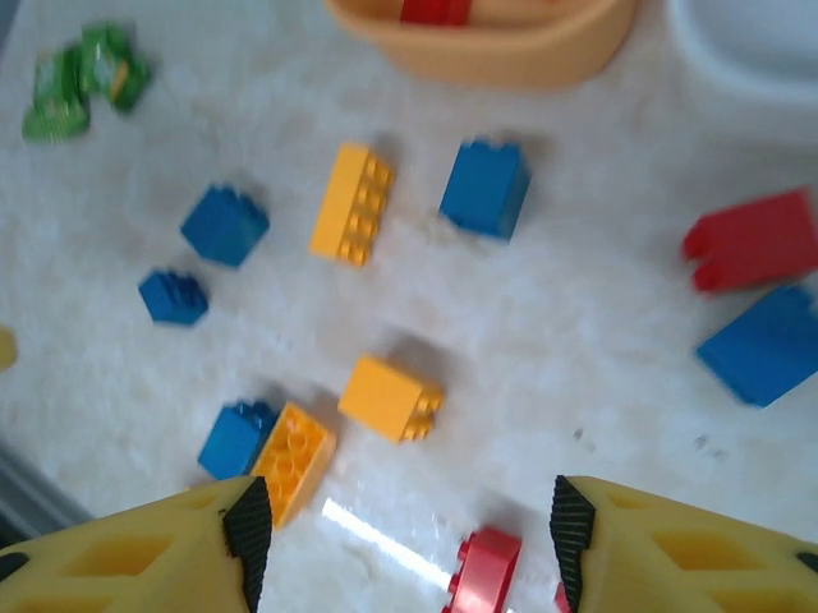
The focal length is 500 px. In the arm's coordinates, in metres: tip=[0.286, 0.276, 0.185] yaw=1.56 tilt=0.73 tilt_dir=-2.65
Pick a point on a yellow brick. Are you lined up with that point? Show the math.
Yellow brick: pixel (390, 397)
Where the gripper would land if lowered vertically: (549, 438)
Error right in the picture ≈ -0.071 m
Error up in the picture ≈ 0.020 m
Picture right, in the arm's axes = (cos(yaw), sin(yaw)) = (cos(1.56), sin(1.56)) = (0.011, 1.000)
Picture up, in the arm's axes = (-sin(yaw), cos(yaw)) = (-1.000, 0.011)
Move = error right × picture right + error up × picture up = -0.071 × (0.011, 1.000) + 0.020 × (-1.000, 0.011) = (-0.021, -0.071) m
Target = tip + move = (0.286, 0.276) + (-0.021, -0.071) = (0.265, 0.205) m
Distance to move = √((-0.021)² + (-0.071)²) = 0.074 m
Lined up (within 0.02 m)? 0.074 ≥ 0.02, so no
